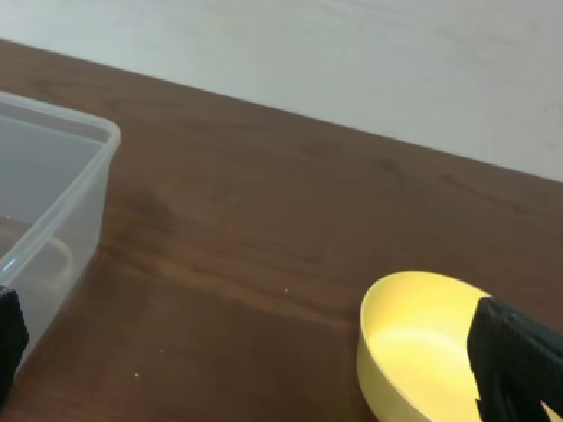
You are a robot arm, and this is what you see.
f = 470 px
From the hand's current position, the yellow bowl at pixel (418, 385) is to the right.
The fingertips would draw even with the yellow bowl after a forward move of 5 in.
